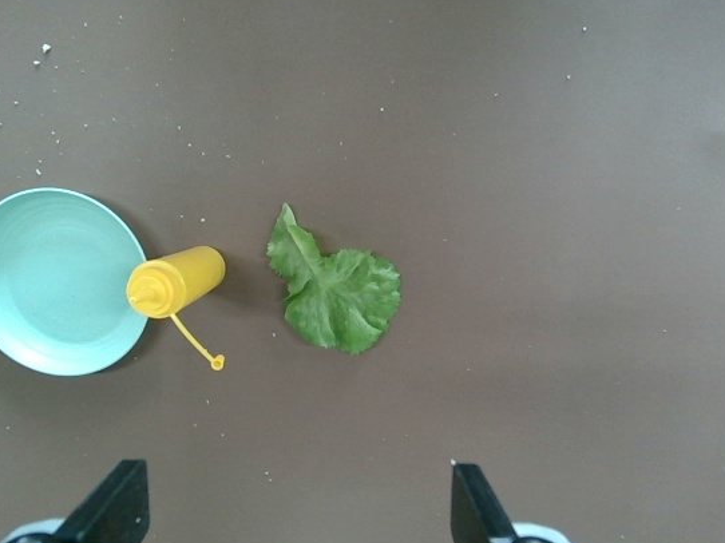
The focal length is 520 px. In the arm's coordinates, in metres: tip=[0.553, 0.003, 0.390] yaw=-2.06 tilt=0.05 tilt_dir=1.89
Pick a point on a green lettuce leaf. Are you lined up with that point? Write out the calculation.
Green lettuce leaf: at (343, 301)
Where the gripper would land: (339, 288)
Error right in the picture ≈ 0.004 m
Error up in the picture ≈ -0.015 m
Picture right, in the arm's axes = (cos(yaw), sin(yaw)) = (cos(-2.06), sin(-2.06)) = (-0.470, -0.883)
Picture up, in the arm's axes = (-sin(yaw), cos(yaw)) = (0.883, -0.470)
Move = error right · picture right + error up · picture up = 0.004 · (-0.470, -0.883) + (-0.015) · (0.883, -0.470) = (-0.015, 0.004) m
Target = tip + move = (0.553, 0.003) + (-0.015, 0.004) = (0.538, 0.007) m
Distance to move = √((-0.015)² + 0.004²) = 0.016 m
Lined up (within 0.02 m)? 0.016 < 0.02, so yes
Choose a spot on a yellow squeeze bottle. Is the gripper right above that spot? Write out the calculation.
Yellow squeeze bottle: at (167, 284)
Where the gripper would land: (339, 288)
Error right in the picture ≈ -0.130 m
Error up in the picture ≈ 0.026 m
Picture right, in the arm's axes = (cos(yaw), sin(yaw)) = (cos(-2.06), sin(-2.06)) = (-0.470, -0.883)
Picture up, in the arm's axes = (-sin(yaw), cos(yaw)) = (0.883, -0.470)
Move = error right · picture right + error up · picture up = -0.130 · (-0.470, -0.883) + 0.026 · (0.883, -0.470) = (0.084, 0.103) m
Target = tip + move = (0.553, 0.003) + (0.084, 0.103) = (0.637, 0.106) m
Distance to move = √(0.084² + 0.103²) = 0.133 m
Lined up (within 0.02 m)? 0.133 ≥ 0.02, so no
